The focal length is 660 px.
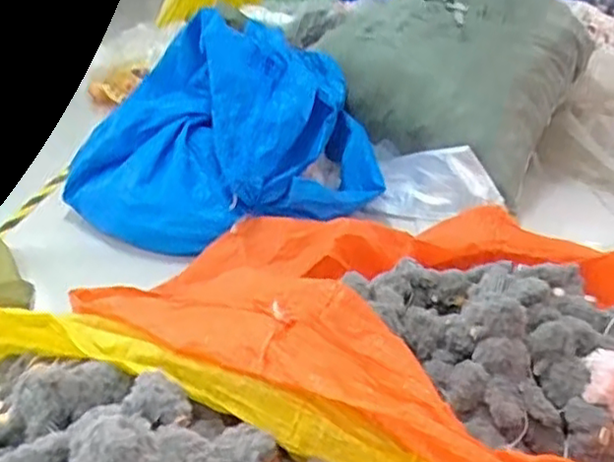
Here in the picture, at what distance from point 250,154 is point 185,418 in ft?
2.999

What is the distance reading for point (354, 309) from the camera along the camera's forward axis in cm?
84.5

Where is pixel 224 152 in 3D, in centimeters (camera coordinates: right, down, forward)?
(-20.1, -19.3, 165.0)

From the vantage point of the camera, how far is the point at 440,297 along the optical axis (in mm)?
1334

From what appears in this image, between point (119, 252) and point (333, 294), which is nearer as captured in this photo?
point (333, 294)

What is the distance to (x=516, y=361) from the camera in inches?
42.22

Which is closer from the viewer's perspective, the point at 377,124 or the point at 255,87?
the point at 255,87

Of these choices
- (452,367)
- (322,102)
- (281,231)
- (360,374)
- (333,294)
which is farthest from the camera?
(322,102)

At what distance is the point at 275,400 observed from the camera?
0.804 metres

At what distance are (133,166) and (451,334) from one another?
0.948 meters

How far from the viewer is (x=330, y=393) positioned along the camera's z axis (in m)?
0.737

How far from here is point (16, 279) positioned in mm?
1518

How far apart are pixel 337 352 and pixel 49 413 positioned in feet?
1.221

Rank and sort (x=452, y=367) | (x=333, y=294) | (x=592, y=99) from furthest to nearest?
(x=592, y=99)
(x=452, y=367)
(x=333, y=294)

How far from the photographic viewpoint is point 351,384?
0.736 metres

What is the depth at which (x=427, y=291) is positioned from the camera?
4.395ft

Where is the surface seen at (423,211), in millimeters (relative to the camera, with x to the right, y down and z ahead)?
(330, -56, 1865)

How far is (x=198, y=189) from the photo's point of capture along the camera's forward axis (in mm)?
1683

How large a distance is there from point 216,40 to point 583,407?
120.1cm

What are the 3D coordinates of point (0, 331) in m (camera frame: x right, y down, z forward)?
(-0.484, 0.159, 1.068)

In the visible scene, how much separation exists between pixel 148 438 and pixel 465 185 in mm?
1276

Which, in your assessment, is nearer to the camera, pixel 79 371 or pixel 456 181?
pixel 79 371

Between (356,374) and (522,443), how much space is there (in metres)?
0.439
